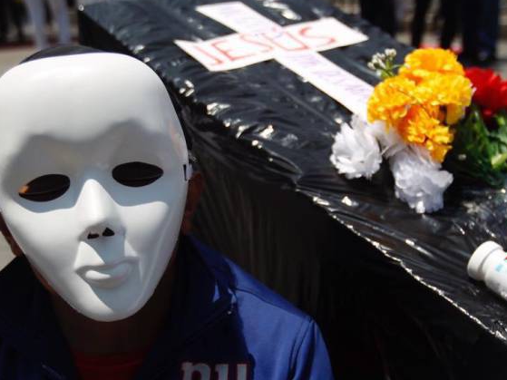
Let me know the depth of pixel (294, 348). Answer in meters.
=> 0.794m
What distance is the flower bouquet from the camera at? Answer in meters.
=> 0.984m
What's the front-to-back distance from pixel (147, 154) to pixel (280, 160), relative to the camera? Answer in meters.
=> 0.313m
